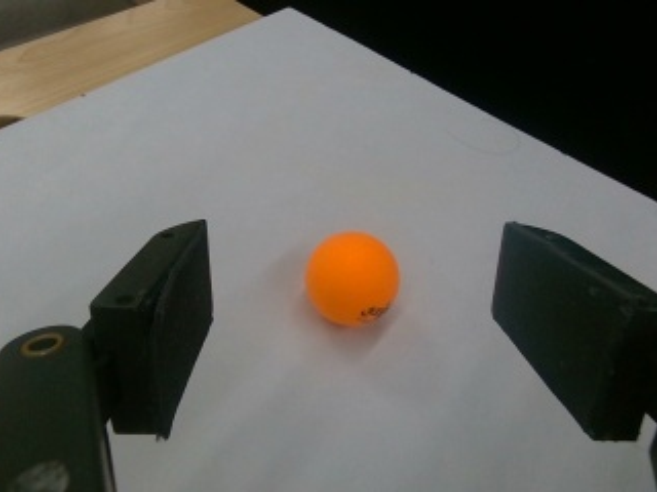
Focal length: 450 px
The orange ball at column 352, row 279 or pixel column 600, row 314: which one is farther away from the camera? The orange ball at column 352, row 279
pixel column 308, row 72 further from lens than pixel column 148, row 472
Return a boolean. True
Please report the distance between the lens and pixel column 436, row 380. 19.3 cm
